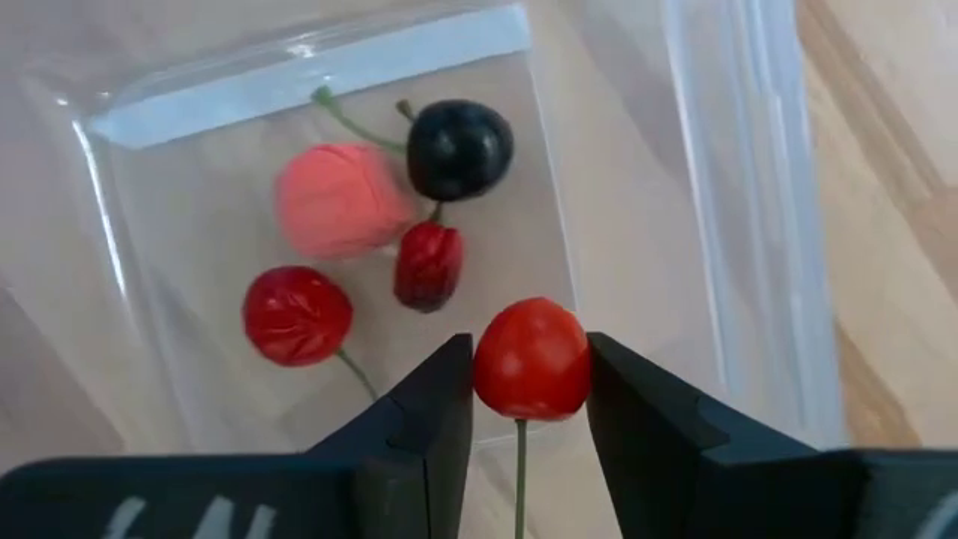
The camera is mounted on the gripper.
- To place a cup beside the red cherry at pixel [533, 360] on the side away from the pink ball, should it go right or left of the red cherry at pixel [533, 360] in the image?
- Right
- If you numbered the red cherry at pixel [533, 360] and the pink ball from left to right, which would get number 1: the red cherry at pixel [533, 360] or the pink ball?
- The pink ball
